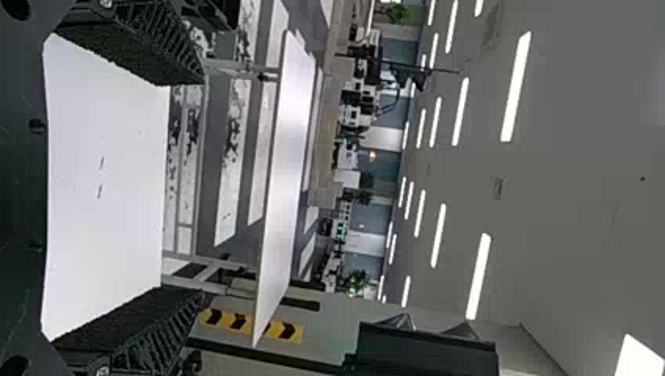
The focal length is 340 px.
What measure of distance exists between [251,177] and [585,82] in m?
2.962

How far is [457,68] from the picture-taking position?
722.3 cm

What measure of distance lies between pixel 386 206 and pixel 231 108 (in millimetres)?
12501

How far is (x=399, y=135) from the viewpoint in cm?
1386.8

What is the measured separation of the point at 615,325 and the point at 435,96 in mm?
7840

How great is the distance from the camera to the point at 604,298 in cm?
216.2

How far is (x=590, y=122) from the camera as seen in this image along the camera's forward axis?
258.0cm

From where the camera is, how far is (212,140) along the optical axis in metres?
2.368

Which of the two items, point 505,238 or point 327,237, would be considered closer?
point 505,238

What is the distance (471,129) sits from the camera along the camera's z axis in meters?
5.648

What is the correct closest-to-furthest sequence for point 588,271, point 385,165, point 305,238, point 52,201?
point 52,201 < point 588,271 < point 305,238 < point 385,165

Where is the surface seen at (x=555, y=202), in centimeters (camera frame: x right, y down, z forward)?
(189.8, 14.0, 287.0)

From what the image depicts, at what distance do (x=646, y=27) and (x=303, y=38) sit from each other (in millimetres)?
3463

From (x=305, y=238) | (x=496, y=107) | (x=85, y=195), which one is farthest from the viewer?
(x=305, y=238)

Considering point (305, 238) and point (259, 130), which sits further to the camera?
point (305, 238)

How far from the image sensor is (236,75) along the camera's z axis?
1615 mm

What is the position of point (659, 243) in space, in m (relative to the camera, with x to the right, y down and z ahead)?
(1.775, 0.311, 1.834)

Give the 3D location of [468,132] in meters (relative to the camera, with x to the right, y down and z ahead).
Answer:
(2.324, -0.930, 5.821)

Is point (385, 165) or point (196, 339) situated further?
point (385, 165)

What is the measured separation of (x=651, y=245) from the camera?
6.157 feet

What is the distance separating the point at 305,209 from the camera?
266.80 inches

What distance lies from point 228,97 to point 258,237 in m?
1.737

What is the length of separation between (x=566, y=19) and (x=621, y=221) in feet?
6.857
